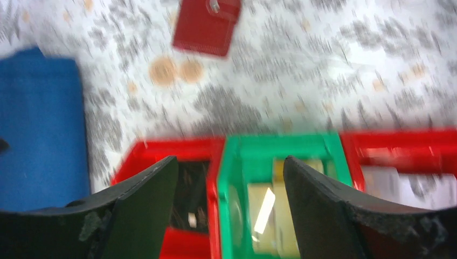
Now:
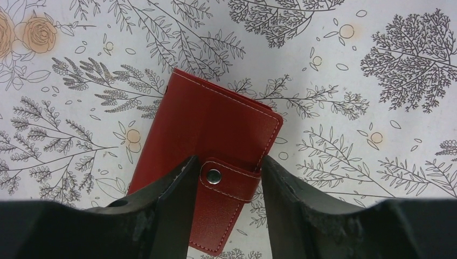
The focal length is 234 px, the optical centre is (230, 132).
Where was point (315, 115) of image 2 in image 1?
[274, 11]
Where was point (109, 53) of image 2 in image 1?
out of view
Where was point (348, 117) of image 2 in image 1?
[291, 13]
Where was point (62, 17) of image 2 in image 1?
out of view
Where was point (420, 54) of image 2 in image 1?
out of view
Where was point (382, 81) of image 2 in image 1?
out of view
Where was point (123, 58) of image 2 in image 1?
out of view
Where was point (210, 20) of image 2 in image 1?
out of view
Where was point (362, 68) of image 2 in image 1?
out of view
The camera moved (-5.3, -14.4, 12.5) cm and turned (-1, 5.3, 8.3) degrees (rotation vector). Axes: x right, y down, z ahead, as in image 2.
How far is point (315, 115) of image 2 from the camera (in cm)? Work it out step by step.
Same point in image 1: (274, 11)
Lens distortion: small
Without the rotation = (274, 11) rotated by (1, -5.3, -8.3) degrees = (234, 3)
Disparity in y = 3 - 115 = -112 px
Pixels from centre = 3 - 132 = -129 px
Depth = (focal length · move down - pixels from centre · move ahead) / disparity = (234 · (-14.4) - (-129) · 12.5) / (-112) = (-3369.6 - (-1612.5)) / (-112) = -1757.1 / (-112) = 15.7 cm
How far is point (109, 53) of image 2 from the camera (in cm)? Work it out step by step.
Same point in image 1: out of view, so can't triangulate
Estimated depth ≈ 16.9 cm
